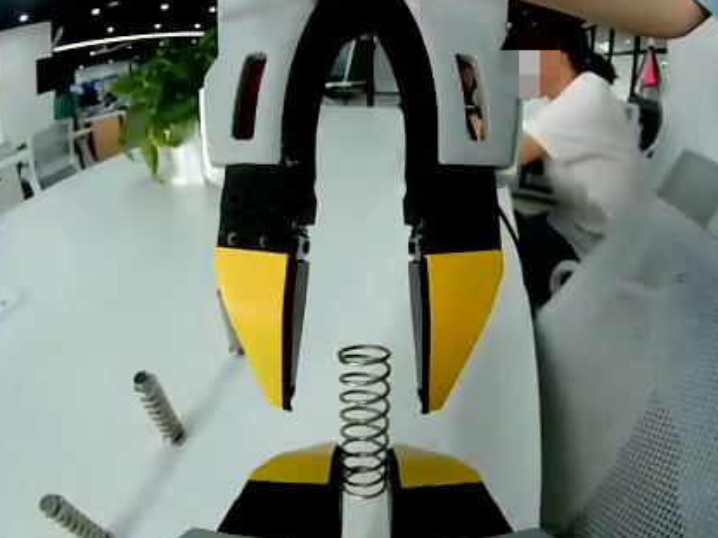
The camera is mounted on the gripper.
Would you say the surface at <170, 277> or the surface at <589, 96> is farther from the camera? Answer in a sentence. For the surface at <170, 277> versus the surface at <589, 96>, the deeper object is the surface at <589, 96>.
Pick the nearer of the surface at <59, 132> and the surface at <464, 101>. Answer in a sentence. Measured from the camera, the closer of the surface at <59, 132> and the surface at <464, 101> is the surface at <464, 101>.
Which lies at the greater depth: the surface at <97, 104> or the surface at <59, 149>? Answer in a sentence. Of the surface at <97, 104> and the surface at <59, 149>, the one sitting further away is the surface at <97, 104>.
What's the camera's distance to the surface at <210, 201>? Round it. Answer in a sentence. The photo places the surface at <210, 201> at a depth of 57 centimeters.
